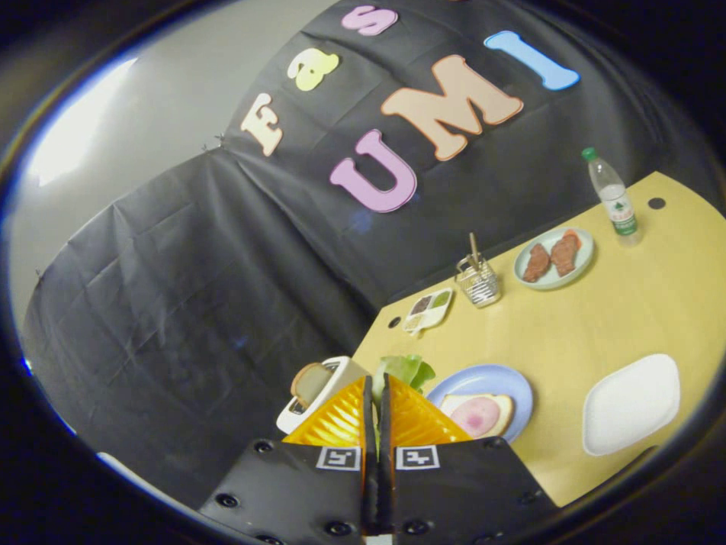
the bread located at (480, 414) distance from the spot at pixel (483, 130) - 847 mm.
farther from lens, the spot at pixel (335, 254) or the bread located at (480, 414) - The spot at pixel (335, 254).
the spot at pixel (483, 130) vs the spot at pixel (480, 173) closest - The spot at pixel (483, 130).
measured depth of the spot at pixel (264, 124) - 951 mm.
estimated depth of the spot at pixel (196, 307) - 841 mm.
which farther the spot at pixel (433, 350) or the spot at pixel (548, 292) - The spot at pixel (433, 350).
